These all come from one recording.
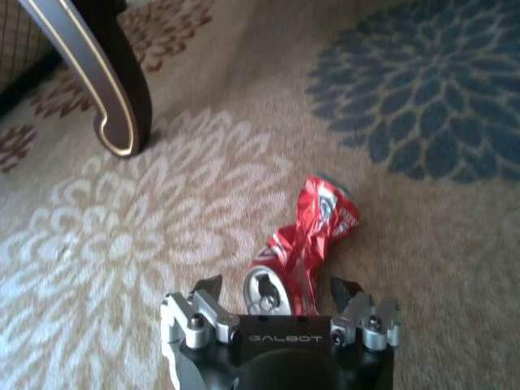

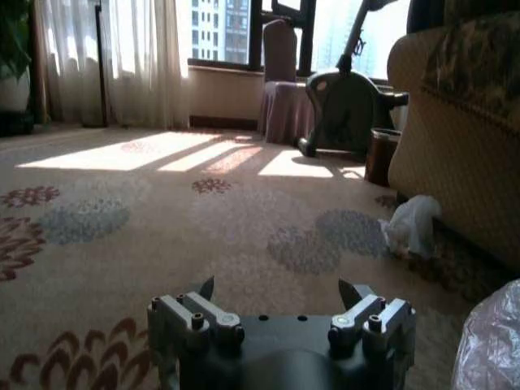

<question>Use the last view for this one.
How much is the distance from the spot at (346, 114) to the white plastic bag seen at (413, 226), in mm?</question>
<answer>1466</answer>
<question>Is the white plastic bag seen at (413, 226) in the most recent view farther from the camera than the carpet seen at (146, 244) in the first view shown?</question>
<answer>yes</answer>
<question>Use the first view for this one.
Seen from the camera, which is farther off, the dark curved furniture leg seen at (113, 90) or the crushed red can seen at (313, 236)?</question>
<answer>dark curved furniture leg</answer>
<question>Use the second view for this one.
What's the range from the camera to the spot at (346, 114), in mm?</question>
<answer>2284</answer>
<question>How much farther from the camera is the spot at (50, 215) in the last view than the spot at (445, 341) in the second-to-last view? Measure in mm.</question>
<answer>839</answer>
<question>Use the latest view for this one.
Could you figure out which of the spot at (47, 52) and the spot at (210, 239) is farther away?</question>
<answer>spot at (47, 52)</answer>
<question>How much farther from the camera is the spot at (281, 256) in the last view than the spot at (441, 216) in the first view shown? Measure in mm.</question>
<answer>690</answer>
